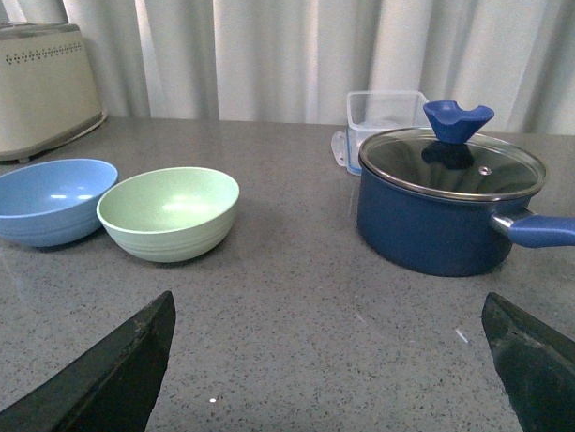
If I'm looking through this camera, how far away is the spot at pixel (474,421), in metres? Answer: Seen from the camera, the spot at pixel (474,421) lies at a depth of 0.228 m.
If I'm looking through this camera, how far away is the spot at pixel (496,148), in metres? Answer: Seen from the camera, the spot at pixel (496,148) lies at a depth of 0.371 m.
If I'm looking through this camera, how far away is the spot at pixel (150,41), in metres? Answer: Seen from the camera, the spot at pixel (150,41) lies at a depth of 0.720 m.
If I'm looking through this camera, how far away is the spot at pixel (251,332), in metres? Answer: Seen from the camera, the spot at pixel (251,332) lies at a depth of 0.290 m.
